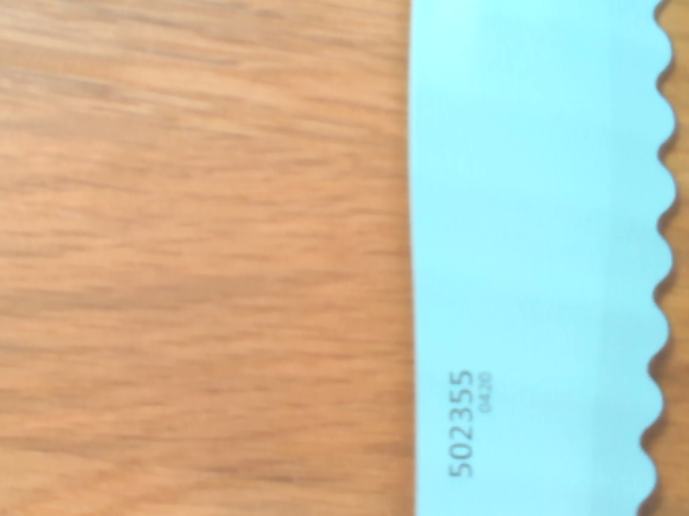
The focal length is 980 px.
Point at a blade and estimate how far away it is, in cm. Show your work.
Pixel: (530, 231)
Opposite edges: (414, 293), (653, 299)
Span in pixels = √((653 − 414)² + (299 − 293)²) = 239 px
Real span ≈ 3.7 cm
Distance = focal length × real span ÷ span in pixels = 980 × 3.7 ÷ 239 = 15.2 cm
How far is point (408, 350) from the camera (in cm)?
15.4
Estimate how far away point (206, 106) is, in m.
0.153
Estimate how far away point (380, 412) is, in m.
0.153
